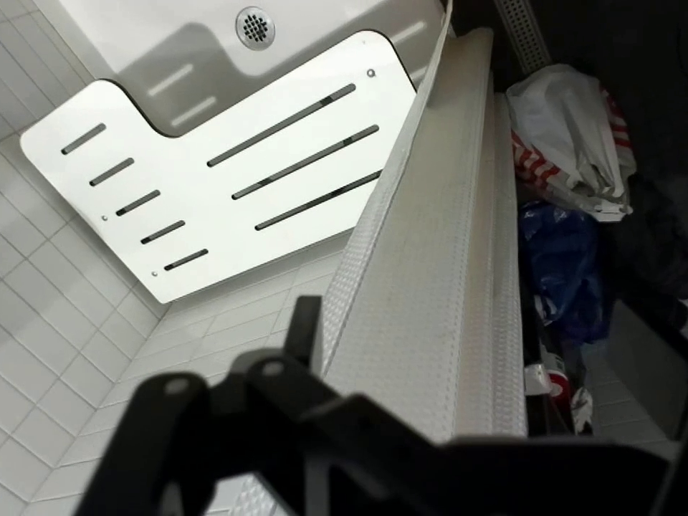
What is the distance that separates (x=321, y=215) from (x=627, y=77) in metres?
0.918

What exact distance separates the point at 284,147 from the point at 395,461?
1.078 m

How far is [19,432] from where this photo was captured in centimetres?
113.0

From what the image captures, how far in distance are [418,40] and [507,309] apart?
96.9 cm

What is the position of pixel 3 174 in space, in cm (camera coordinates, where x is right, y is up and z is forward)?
(-78.8, 19.4, 126.1)

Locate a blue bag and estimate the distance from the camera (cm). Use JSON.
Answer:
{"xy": [560, 266], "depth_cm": 148.3}

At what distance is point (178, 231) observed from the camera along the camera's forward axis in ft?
4.375

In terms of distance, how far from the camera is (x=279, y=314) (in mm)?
1153

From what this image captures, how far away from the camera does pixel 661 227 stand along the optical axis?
1.571 meters

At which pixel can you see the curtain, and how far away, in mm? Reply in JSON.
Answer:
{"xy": [412, 301], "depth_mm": 478}

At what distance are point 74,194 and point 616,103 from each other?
56.90 inches

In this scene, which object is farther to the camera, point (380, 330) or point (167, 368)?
point (167, 368)

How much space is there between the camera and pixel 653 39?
131.2 cm

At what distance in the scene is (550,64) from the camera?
4.579 feet

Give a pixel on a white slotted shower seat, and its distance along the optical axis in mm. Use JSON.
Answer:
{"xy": [189, 171], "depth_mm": 1214}

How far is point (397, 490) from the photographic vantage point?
75mm

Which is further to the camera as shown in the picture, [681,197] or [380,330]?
[681,197]

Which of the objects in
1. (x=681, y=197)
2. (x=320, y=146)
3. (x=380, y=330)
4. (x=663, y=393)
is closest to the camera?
(x=663, y=393)

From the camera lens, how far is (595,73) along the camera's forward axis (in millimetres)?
1391

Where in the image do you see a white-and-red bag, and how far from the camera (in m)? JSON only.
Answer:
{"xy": [565, 136], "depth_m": 1.342}

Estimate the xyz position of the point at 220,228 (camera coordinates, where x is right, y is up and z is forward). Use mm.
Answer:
(-299, 72, 1295)
